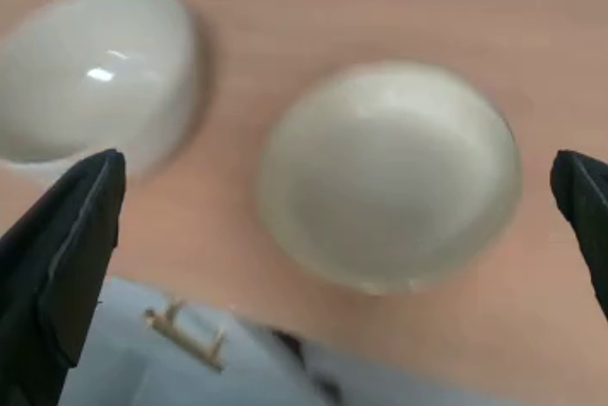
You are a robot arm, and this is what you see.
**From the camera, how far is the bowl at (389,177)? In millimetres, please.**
331mm, roughly.

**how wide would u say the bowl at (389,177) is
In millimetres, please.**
About 140mm across.

